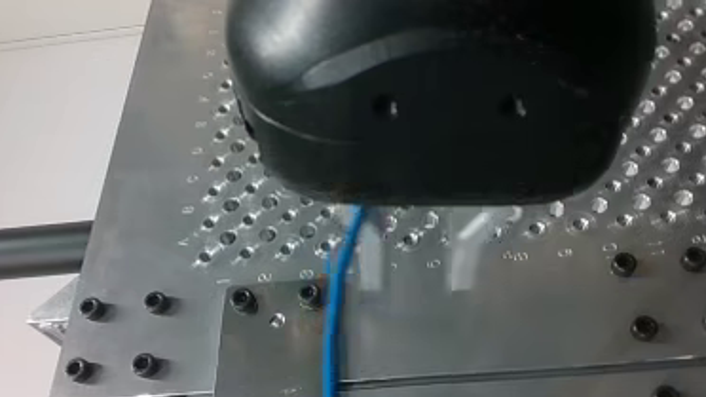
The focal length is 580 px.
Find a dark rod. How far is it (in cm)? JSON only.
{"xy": [31, 251], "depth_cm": 33.2}
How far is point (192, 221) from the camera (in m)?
0.294
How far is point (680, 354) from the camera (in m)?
0.235
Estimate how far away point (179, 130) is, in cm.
33.0
